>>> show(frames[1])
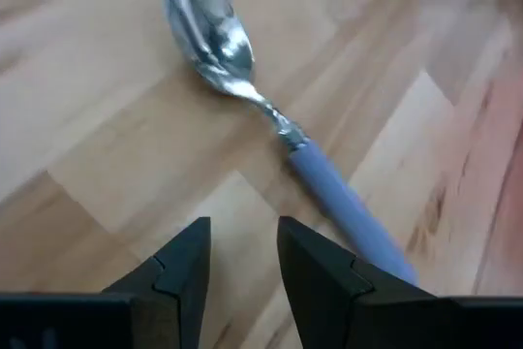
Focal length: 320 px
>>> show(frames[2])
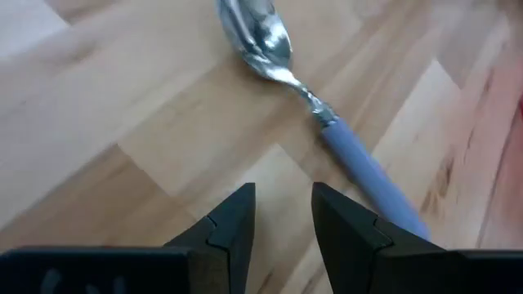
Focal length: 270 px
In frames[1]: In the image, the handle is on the right.
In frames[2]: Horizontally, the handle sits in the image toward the right.
